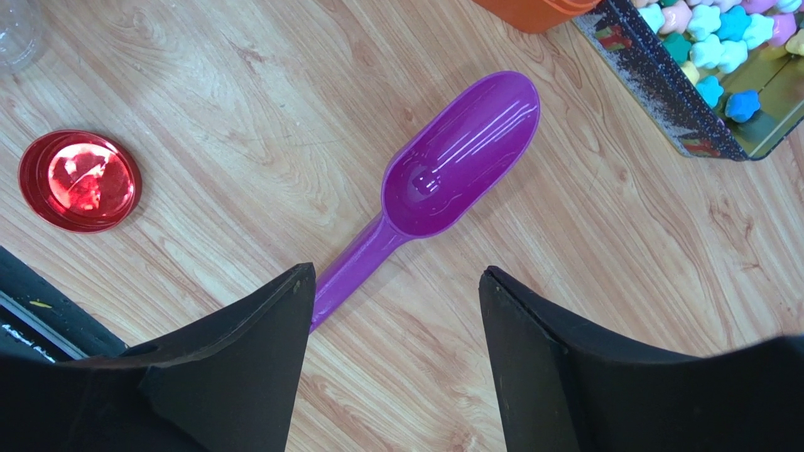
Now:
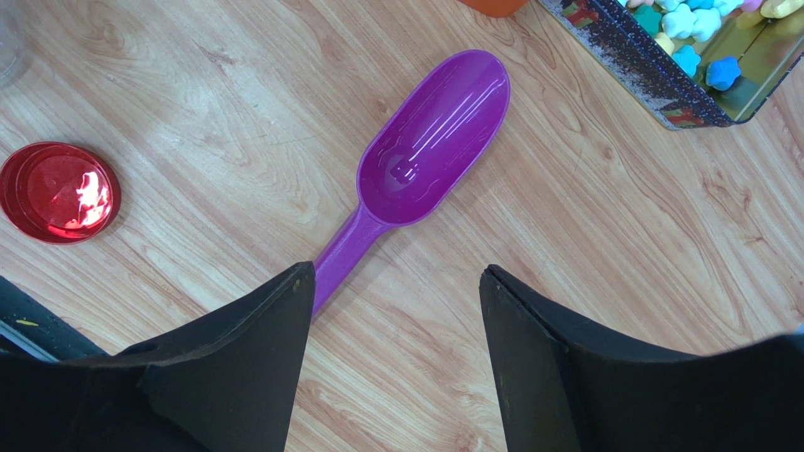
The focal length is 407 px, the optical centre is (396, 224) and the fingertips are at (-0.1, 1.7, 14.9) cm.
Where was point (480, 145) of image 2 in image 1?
[505, 166]
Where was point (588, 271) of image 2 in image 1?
[591, 287]
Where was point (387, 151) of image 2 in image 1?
[413, 162]
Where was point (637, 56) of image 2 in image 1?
[664, 86]
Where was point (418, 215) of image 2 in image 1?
[437, 228]
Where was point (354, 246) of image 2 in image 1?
[373, 253]
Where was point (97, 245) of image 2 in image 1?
[116, 235]
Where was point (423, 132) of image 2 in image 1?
[449, 146]
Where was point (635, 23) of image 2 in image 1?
[668, 55]
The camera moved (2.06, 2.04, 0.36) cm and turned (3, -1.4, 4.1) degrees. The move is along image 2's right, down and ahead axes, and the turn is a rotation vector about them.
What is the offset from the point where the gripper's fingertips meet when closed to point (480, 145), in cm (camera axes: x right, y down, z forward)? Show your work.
Same point in image 1: (505, 166)
Lens distortion: small
Without the rotation = (505, 166) rotated by (-3, 1.4, -4.1) degrees = (511, 179)
Disparity in y = 179 − 145 = 34 px
Pixels from centre = 179 − 224 = -45 px
Depth = (focal length × move down − pixels from centre × move ahead) ÷ disparity = (407 × 2.04 − (-45) × 0.36) ÷ 34 = (830.28 − (-16.2)) ÷ 34 = 846.48 ÷ 34 = 24.9 cm
Right of the camera = (x − centre x) × depth ÷ focal length = (480 − 396) × 24.9 ÷ 407 = 5.1 cm
Down from the camera = (y − centre y) × depth ÷ focal length = (145 − 224) × 24.9 ÷ 407 = -4.8 cm
Offset = (right, down, depth) − fingertips = (5.1, -4.8, 24.9) − (-0.1, 1.7, 14.9) = (5.2, -6.5, 10.0) cm
Would the fingertips close on that exact spot? no
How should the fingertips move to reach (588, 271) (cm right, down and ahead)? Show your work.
Same point in image 1: (591, 287)
Lens distortion: small
Without the rotation = (591, 287) rotated by (-3, 1.4, -4.1) degrees = (610, 295)
Disparity in y = 295 − 271 = 24 px
Pixels from centre = 295 − 224 = 71 px
Depth = (focal length × move down − pixels from centre × move ahead) ÷ disparity = (407 × 2.04 − 71 × 0.36) ÷ 24 = (830.28 − 25.56) ÷ 24 = 804.72 ÷ 24 = 33.5 cm
Right of the camera = (x − centre x) × depth ÷ focal length = (588 − 396) × 33.5 ÷ 407 = 15.8 cm
Down from the camera = (y − centre y) × depth ÷ focal length = (271 − 224) × 33.5 ÷ 407 = 3.9 cm
Offset = (right, down, depth) − fingertips = (15.8, 3.9, 33.5) − (-0.1, 1.7, 14.9) = (15.9, 2.2, 18.6) cm
Would the fingertips close on that exact spot? no
